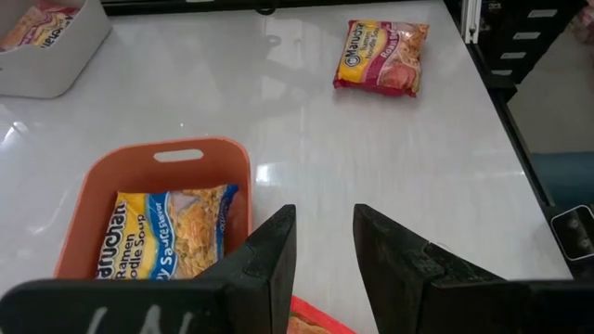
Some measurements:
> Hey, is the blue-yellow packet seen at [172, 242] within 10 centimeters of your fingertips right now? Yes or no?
No.
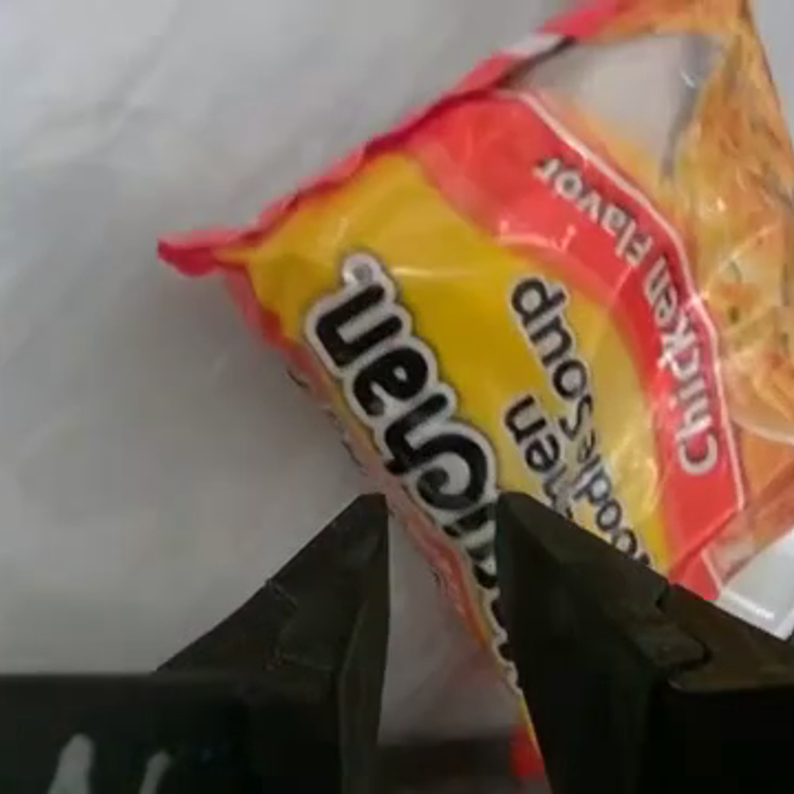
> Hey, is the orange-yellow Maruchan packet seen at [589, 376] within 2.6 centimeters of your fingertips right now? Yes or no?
No.
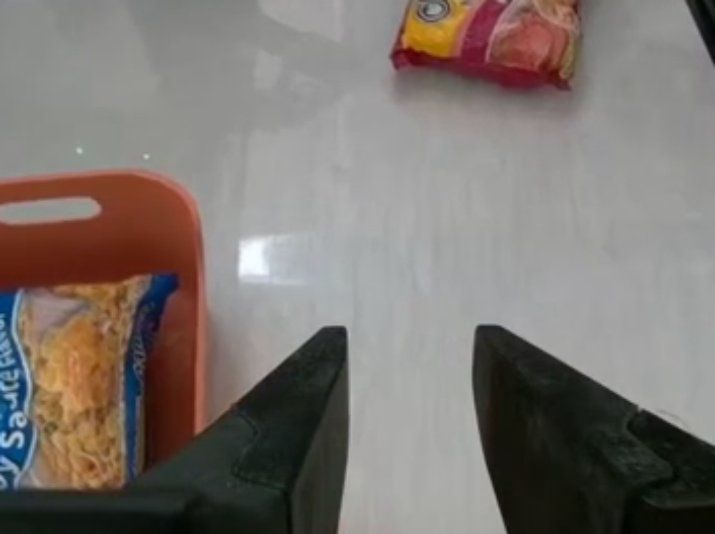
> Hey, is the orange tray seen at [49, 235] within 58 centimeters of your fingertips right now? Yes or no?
Yes.
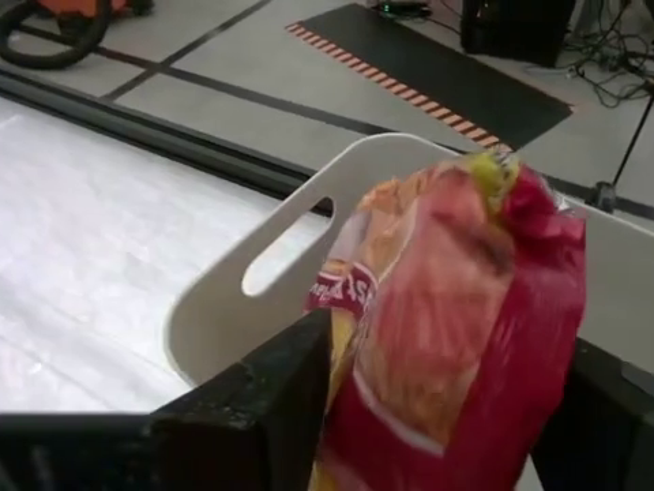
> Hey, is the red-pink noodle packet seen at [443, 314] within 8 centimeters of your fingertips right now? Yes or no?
Yes.
